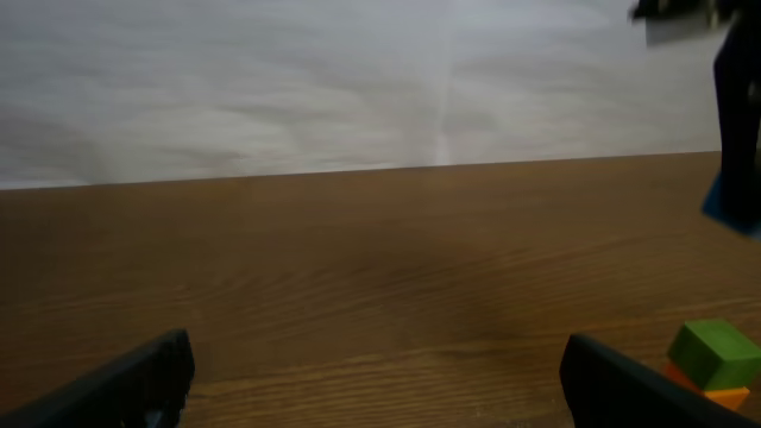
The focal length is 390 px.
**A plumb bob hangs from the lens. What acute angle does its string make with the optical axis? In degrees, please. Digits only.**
61

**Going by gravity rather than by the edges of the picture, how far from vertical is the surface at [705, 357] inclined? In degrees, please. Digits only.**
4

